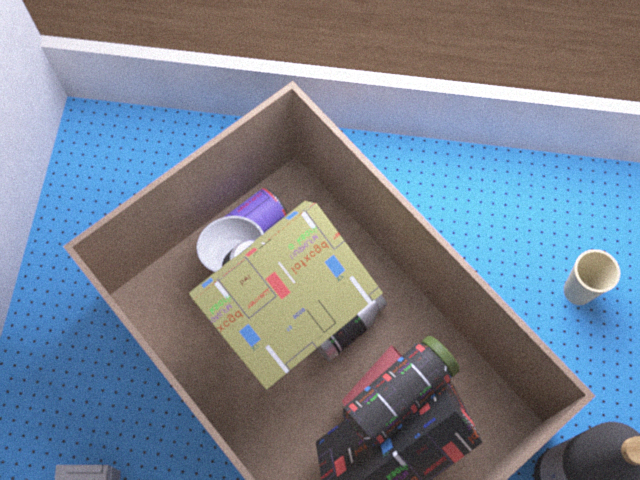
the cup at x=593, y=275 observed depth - 1.30 meters.
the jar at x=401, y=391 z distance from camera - 1.05 meters.
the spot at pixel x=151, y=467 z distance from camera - 1.23 meters.
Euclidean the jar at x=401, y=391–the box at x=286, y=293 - 0.20 meters.
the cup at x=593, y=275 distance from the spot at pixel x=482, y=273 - 0.17 meters.
